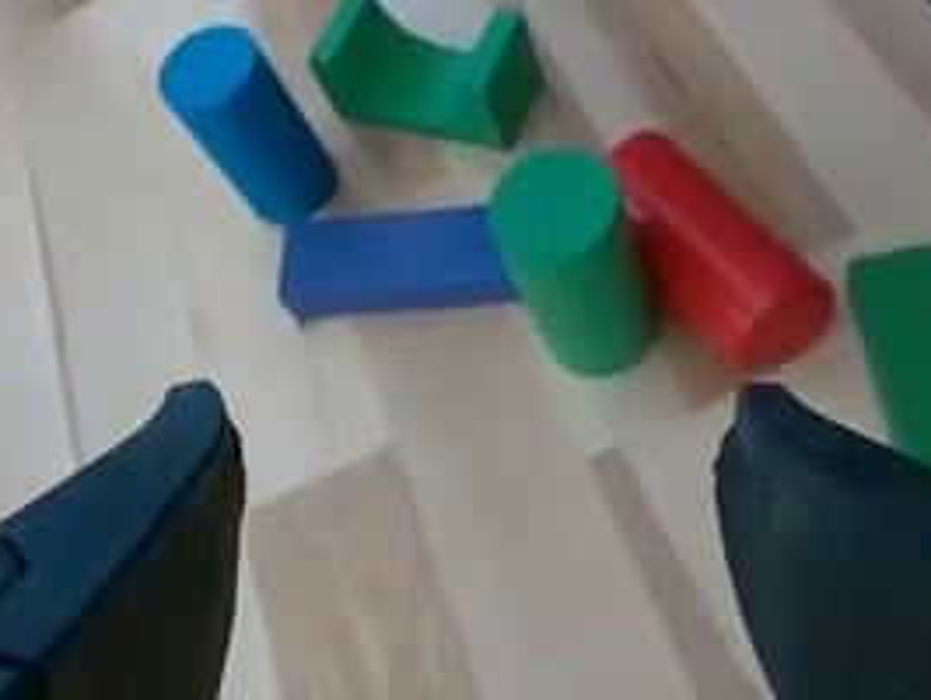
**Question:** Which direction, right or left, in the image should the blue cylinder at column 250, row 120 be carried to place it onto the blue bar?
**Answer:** Right.

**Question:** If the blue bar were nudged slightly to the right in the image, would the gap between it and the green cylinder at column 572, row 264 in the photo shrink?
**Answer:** Yes.

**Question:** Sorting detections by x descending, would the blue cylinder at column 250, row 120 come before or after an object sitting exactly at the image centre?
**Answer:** After.

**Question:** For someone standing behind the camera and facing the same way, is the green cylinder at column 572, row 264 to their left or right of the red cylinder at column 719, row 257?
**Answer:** Left.

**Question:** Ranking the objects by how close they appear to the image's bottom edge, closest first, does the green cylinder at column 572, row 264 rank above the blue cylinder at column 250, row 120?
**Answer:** Yes.

